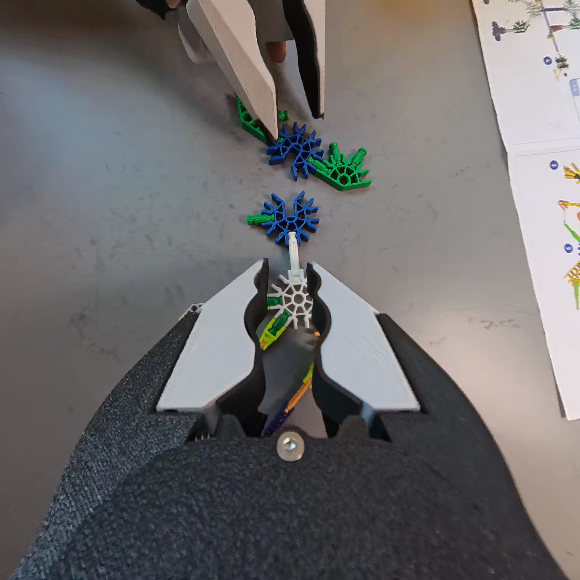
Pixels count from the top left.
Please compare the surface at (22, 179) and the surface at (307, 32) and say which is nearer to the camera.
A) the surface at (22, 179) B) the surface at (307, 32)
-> B
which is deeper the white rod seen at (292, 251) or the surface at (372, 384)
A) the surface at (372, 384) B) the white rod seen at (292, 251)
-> B
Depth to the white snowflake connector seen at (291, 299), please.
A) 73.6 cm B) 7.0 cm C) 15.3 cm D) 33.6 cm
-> C
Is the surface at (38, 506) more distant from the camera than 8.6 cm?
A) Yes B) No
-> A
